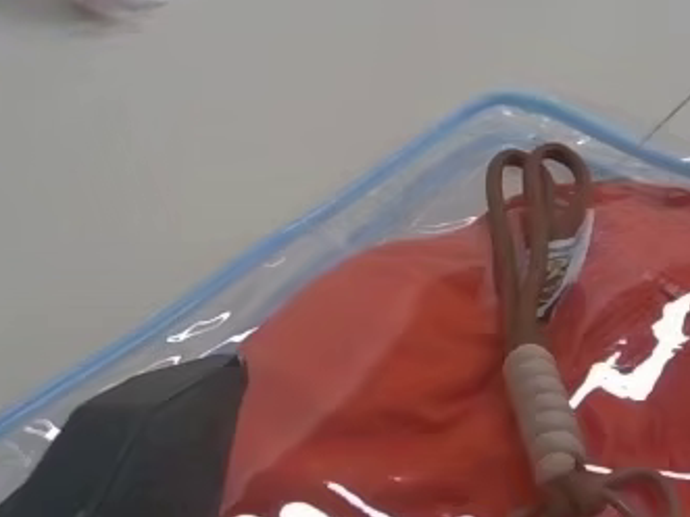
Pixel x=26, y=7 is at a depth of 520 mm.
From the lens, pixel x=395, y=447 is about 195 mm away.
The photo places pixel x=474, y=359 at a depth of 209 mm.
The distance from the camera to pixel x=630, y=345 is 205 mm.
Pixel x=407, y=328 has a depth from the camera of 214 mm.
Pixel x=686, y=280 sits 216 mm from the camera.
The real-world distance between pixel x=474, y=359 and pixel x=634, y=294 is approximately 48 mm.
